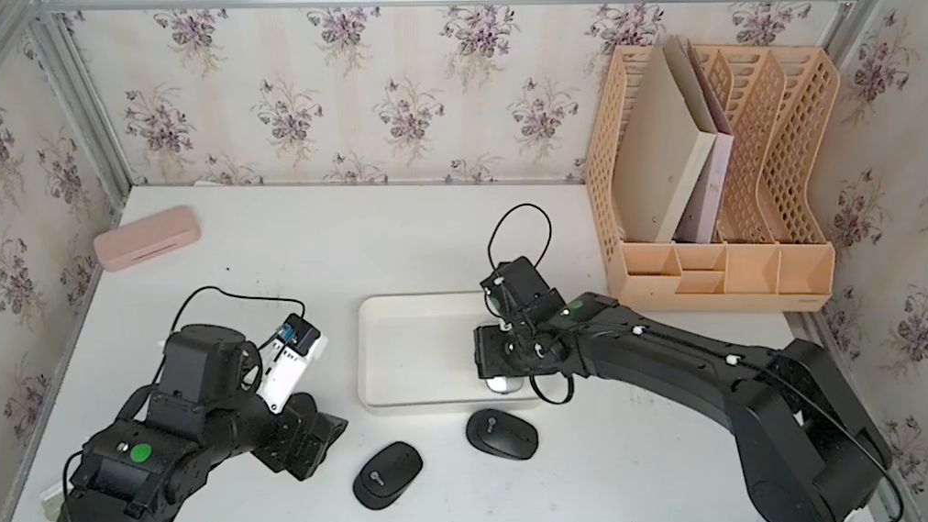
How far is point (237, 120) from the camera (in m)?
1.176
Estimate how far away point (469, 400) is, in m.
0.939
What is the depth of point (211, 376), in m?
0.555
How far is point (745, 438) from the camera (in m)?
0.496
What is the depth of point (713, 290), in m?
1.054
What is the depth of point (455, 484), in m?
0.876
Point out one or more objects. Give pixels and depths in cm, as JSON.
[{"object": "pink pencil case", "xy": [132, 241], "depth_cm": 111.5}, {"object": "beige folder", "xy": [665, 131], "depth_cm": 100.3}, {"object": "pink folder", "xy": [701, 223], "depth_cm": 100.3}]
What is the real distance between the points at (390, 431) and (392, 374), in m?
0.086
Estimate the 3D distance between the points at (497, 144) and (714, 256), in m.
0.415
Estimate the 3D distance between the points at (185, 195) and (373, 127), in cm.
38.2
